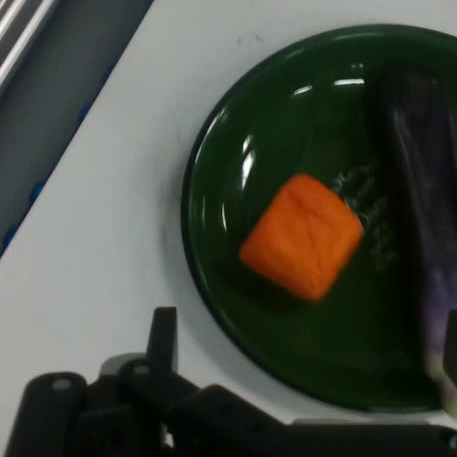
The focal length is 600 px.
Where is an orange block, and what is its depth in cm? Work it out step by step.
Location: (304, 239)
Edge pixels: (275, 283), (334, 194)
Size in the image = √((334 − 275)² + (283 − 194)²) = 107 px
Physical size ≈ 5.7 cm
Distance from the camera = focal length × physical size ÷ size in the image = 600 × 5.7 ÷ 107 = 32.0 cm
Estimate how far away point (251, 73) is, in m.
0.357
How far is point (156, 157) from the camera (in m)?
0.376
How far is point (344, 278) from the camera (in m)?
0.342
